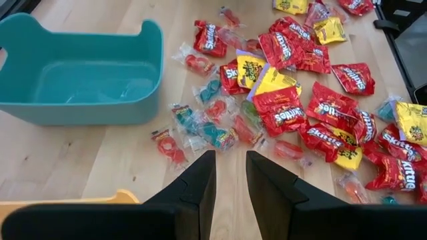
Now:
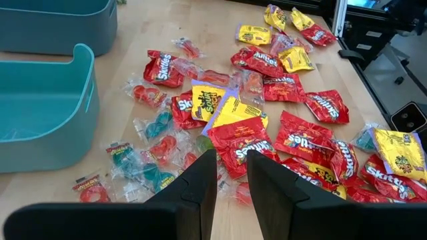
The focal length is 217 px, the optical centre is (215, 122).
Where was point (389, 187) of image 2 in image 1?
[399, 151]
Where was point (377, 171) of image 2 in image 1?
[392, 138]
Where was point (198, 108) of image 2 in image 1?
[243, 76]
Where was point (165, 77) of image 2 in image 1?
[211, 47]
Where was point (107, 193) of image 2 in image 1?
[176, 143]
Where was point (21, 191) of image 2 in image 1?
[115, 138]
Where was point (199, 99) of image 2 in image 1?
[244, 68]
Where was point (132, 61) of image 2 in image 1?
[180, 30]
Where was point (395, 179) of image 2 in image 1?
[407, 145]
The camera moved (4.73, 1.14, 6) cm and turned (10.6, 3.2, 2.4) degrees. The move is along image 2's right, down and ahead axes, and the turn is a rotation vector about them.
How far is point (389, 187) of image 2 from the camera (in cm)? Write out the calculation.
Same point in image 1: (399, 151)
Lens distortion: small
Without the rotation = (399, 151) rotated by (-10.6, -3.2, -2.4) degrees = (387, 183)
Shift in y = 183 − 187 = -4 px, too small to triangulate
Depth by eye ≈ 26.9 cm
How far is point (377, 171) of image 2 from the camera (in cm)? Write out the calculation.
Same point in image 1: (392, 138)
Lens distortion: small
Without the rotation = (392, 138) rotated by (-10.6, -3.2, -2.4) degrees = (378, 171)
Shift in x = 378 − 377 = 1 px, too small to triangulate
Depth by eye ≈ 28.9 cm
